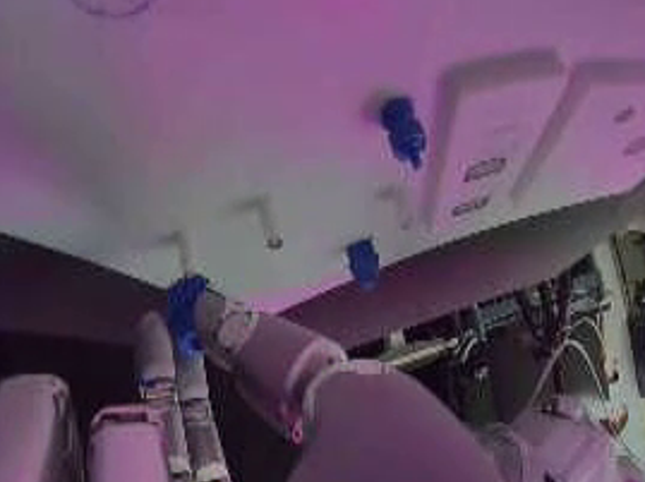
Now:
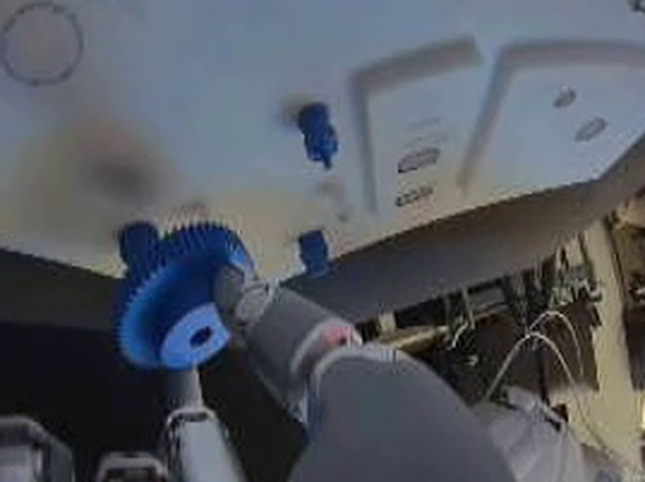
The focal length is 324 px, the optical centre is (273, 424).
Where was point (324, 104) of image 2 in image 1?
[412, 101]
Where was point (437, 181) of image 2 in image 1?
[494, 191]
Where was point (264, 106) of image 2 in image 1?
[350, 99]
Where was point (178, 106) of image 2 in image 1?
[265, 80]
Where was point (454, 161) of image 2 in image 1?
[514, 172]
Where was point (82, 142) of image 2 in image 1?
[145, 111]
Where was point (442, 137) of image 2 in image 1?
[512, 146]
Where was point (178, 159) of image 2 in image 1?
[250, 146]
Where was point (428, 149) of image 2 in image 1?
[495, 158]
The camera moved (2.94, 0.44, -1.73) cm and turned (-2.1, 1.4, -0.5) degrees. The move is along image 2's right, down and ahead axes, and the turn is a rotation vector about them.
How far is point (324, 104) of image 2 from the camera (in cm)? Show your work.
Match in image 1: (412, 101)
Lens distortion: too large to triangulate
Estimated depth ≈ 10.5 cm
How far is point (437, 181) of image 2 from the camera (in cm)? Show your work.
Match in image 1: (494, 191)
Lens distortion: too large to triangulate
Estimated depth ≈ 16.6 cm
